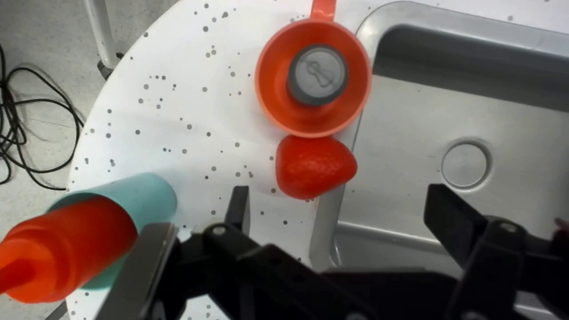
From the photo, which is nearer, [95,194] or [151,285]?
[151,285]

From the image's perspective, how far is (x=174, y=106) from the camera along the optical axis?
218 millimetres

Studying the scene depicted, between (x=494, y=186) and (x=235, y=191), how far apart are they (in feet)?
0.76

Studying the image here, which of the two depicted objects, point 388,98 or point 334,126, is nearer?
point 334,126

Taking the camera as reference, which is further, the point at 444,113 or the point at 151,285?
the point at 444,113

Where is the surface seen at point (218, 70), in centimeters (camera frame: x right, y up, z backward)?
(-4.3, 5.9, -21.5)

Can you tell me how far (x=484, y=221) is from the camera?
0.12m

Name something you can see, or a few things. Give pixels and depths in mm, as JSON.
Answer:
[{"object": "light-blue cylindrical cup", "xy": [155, 196], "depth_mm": 197}, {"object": "small rectangular silver metal sink", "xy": [409, 116], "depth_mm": 266}, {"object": "orange-red nozzle-topped bottle", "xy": [85, 240], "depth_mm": 143}, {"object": "round orange cup", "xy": [275, 100], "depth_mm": 180}, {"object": "dark grey cylinder", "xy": [318, 75], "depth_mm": 151}]

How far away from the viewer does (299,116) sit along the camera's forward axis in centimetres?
18.3

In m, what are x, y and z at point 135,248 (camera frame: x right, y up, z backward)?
(-0.047, -0.028, -0.103)

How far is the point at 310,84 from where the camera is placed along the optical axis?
152 mm

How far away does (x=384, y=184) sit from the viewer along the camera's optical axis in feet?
0.90

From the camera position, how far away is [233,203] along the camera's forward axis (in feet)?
0.45

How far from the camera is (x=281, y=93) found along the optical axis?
0.18m

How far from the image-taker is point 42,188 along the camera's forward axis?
0.88m

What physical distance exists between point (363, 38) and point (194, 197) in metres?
0.15

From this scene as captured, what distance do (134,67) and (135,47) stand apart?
12mm

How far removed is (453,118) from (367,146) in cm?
7.2
